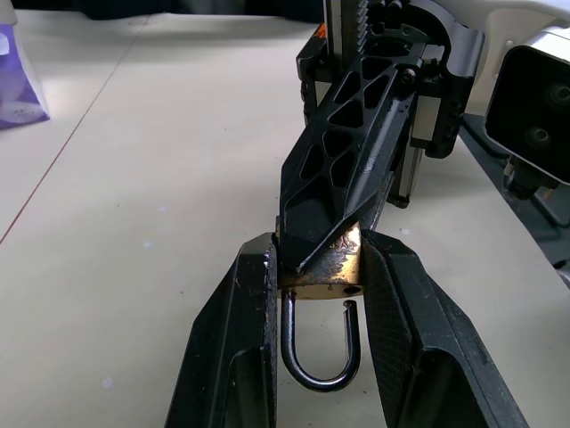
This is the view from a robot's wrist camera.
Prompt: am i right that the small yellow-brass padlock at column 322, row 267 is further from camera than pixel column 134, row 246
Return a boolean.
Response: False

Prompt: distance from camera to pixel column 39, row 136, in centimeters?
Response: ~32.8 cm

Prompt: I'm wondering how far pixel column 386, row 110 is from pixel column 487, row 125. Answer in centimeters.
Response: ~4.9 cm

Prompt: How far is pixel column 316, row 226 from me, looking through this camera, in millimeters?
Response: ~90 mm

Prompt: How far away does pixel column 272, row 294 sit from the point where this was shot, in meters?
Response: ~0.074 m

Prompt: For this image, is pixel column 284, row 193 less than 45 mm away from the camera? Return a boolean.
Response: False

